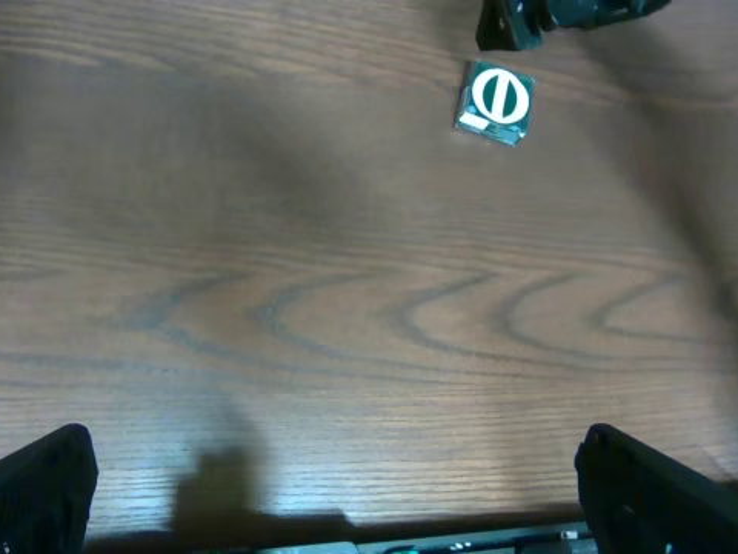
> camera to point x=322, y=250 distance pls
A rough figure will do.
~422 millimeters.
> In this picture, how far from the camera is point x=8, y=166? A rough figure will do.
~366 millimeters.
> 200 millimeters — is point x=548, y=300 closer than that to the camera? Yes or no?
No.
